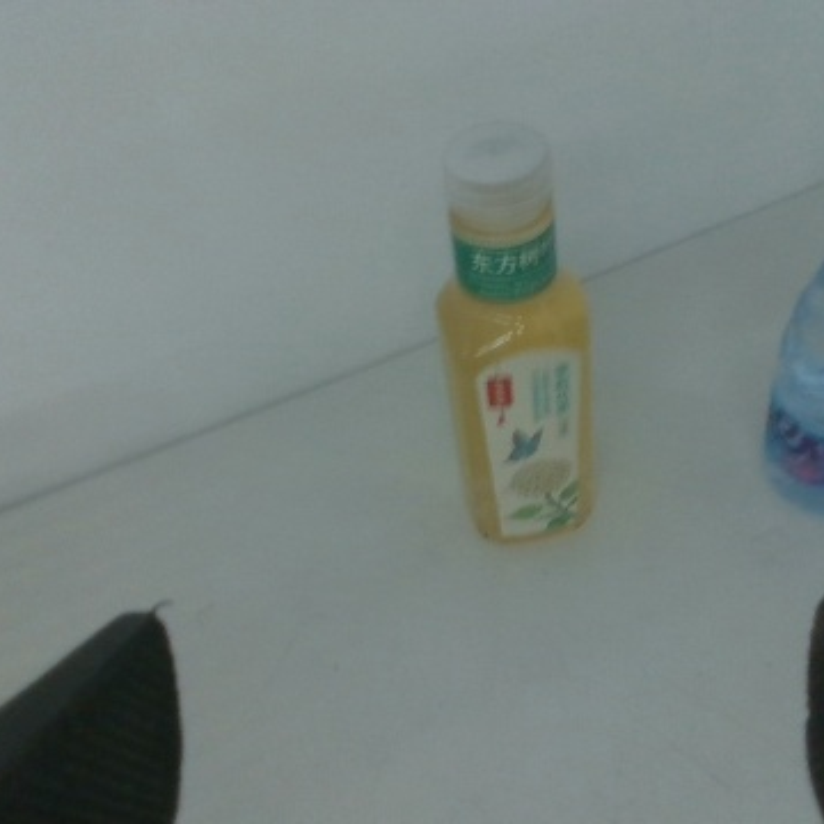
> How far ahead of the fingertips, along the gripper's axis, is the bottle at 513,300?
28.8 cm
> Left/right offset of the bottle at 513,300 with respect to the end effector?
right 1.7 cm
